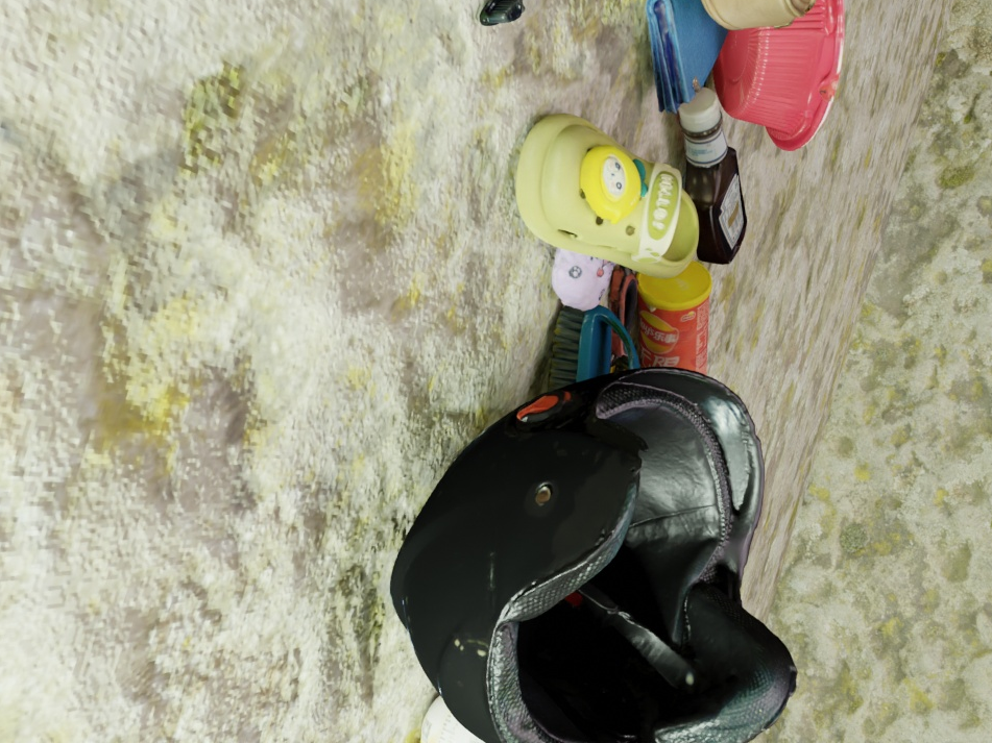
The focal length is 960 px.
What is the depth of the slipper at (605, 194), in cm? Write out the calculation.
Opposite edges: (515, 170), (698, 225)
Actual span across the view ≈ 13.5 cm
Span in pixels = √((698 - 515)² + (225 - 170)²) = 191 px
Distance = focal length × actual span / span in pixels = 960 × 13.5 / 191 = 67.9 cm
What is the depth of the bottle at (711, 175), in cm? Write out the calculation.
Opposite edges: (698, 89), (725, 264)
Actual span across the view ≈ 17.0 cm
Span in pixels = √((725 - 698)² + (264 - 89)²) = 177 px
Distance = focal length × actual span / span in pixels = 960 × 17.0 / 177 = 92.2 cm
